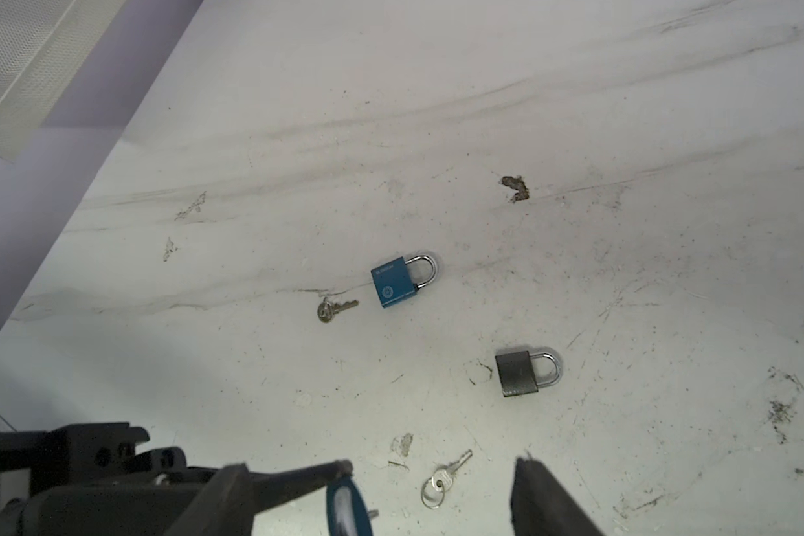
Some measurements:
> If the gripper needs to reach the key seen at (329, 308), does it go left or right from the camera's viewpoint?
Left.
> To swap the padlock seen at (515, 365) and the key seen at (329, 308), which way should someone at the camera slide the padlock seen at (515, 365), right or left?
Left.
